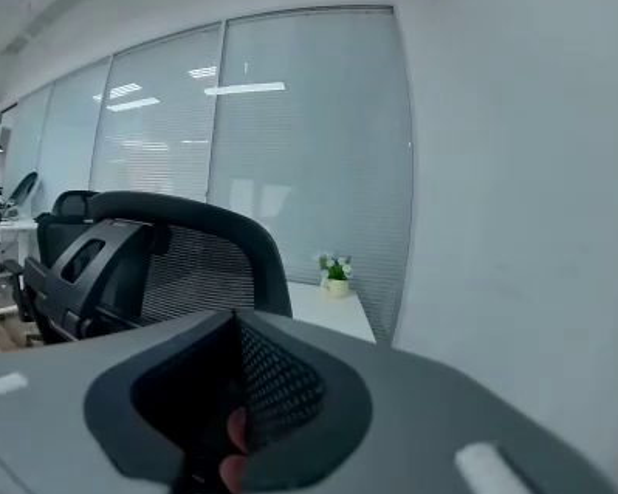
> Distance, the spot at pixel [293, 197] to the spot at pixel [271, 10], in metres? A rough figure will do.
Roughly 1.17 metres
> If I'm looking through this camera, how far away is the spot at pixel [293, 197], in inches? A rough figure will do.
Roughly 46 inches
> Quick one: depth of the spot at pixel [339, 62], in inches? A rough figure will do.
Roughly 41 inches
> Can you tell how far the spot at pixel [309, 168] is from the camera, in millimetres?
Roughly 1139 millimetres
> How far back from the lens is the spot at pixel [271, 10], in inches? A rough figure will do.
Roughly 38 inches
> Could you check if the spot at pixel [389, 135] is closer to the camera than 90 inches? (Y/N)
Y
